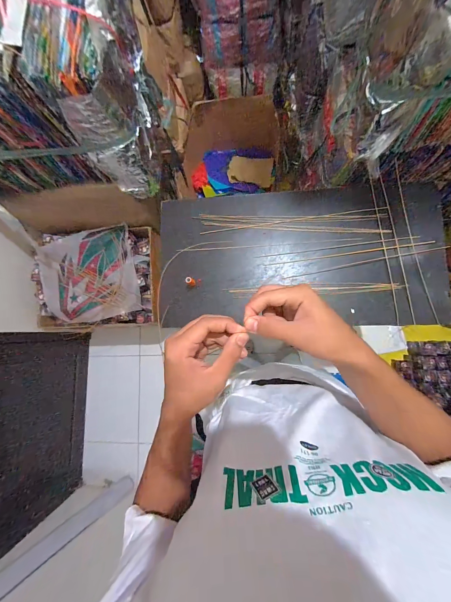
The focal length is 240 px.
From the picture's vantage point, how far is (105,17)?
531 mm

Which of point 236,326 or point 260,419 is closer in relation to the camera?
point 236,326

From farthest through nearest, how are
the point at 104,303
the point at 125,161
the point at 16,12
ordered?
the point at 104,303 → the point at 125,161 → the point at 16,12

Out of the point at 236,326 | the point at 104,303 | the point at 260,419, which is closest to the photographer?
the point at 236,326

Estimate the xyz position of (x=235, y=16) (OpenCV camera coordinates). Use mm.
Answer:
(42, -1239, 1052)

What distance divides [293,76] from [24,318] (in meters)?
1.698

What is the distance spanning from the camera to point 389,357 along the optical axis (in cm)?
132.4

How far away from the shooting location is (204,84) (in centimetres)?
138.6

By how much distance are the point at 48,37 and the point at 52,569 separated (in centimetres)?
190.8

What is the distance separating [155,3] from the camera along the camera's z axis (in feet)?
3.232

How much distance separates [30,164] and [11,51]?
321mm

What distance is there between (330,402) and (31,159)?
972mm

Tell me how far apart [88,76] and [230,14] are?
1.002 m

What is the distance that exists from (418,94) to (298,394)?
745 mm

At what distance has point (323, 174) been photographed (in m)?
0.918

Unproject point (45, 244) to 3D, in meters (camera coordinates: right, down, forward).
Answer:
(-0.797, -0.251, 1.070)

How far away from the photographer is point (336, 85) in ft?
2.685

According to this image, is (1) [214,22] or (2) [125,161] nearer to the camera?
(2) [125,161]

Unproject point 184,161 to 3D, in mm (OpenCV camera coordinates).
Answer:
(-210, -709, 1230)

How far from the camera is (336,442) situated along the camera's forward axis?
27.1cm

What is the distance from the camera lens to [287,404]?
35.3cm

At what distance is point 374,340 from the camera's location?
1.334 metres
